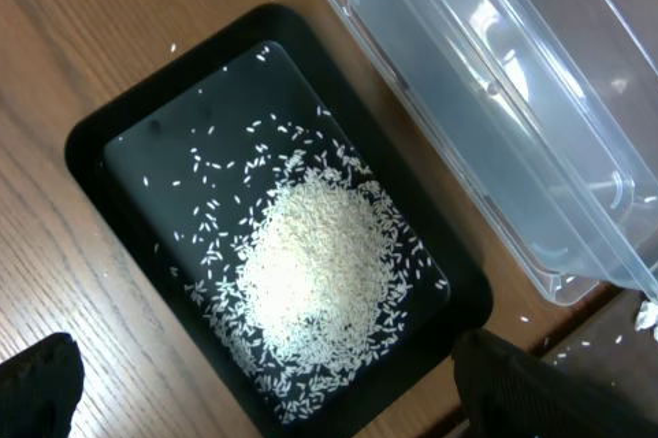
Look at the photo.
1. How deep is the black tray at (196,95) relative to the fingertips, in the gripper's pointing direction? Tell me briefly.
To be level with the black tray at (196,95), the gripper must still advance 10.1 in.
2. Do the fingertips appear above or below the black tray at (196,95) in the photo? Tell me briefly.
The fingertips appear below the black tray at (196,95) in the photo.
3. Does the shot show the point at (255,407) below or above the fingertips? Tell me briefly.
The point at (255,407) appears below the fingertips in the shot.
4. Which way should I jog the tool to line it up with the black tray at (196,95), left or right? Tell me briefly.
Measured against the claw, the black tray at (196,95) lies left.
